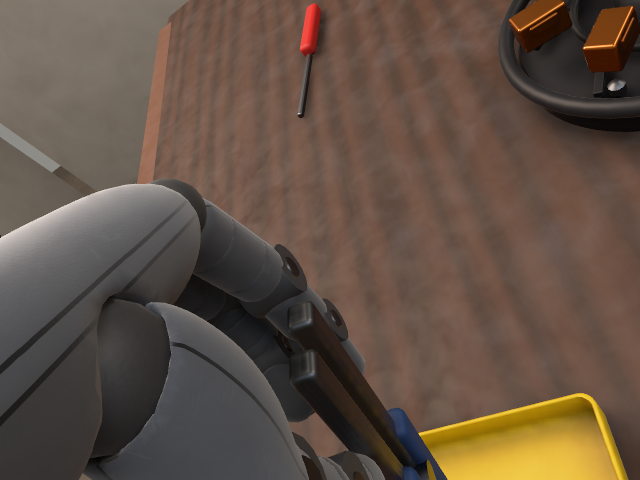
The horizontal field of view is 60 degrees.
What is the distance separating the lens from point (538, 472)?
371mm

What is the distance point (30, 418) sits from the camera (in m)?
0.063

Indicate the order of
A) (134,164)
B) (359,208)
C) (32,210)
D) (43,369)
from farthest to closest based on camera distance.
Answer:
(134,164) > (32,210) > (359,208) > (43,369)

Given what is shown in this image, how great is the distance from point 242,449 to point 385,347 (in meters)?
0.419

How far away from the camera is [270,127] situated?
0.827 m

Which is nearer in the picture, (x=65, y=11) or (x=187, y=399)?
(x=187, y=399)

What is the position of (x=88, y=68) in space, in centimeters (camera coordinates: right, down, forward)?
(-97.6, -72.3, 233.8)

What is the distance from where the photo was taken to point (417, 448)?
206 mm

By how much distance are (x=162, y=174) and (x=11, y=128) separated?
193.8 centimetres

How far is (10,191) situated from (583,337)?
2.625m

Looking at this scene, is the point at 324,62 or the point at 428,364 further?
the point at 324,62

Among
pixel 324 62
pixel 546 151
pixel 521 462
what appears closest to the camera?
pixel 521 462

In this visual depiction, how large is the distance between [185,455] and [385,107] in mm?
645

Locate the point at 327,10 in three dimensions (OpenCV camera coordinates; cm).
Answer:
(1.3, -38.3, 92.5)

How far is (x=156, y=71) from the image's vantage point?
1255mm

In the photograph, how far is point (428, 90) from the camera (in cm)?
66.0

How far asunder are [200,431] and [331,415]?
0.221ft

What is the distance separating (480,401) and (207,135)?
66.9 cm

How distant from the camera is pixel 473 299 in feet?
1.554

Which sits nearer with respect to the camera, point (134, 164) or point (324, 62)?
point (324, 62)

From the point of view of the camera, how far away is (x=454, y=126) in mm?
601

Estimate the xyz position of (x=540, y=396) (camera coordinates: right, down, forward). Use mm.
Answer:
(159, 113, 400)

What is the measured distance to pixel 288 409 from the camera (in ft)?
0.600
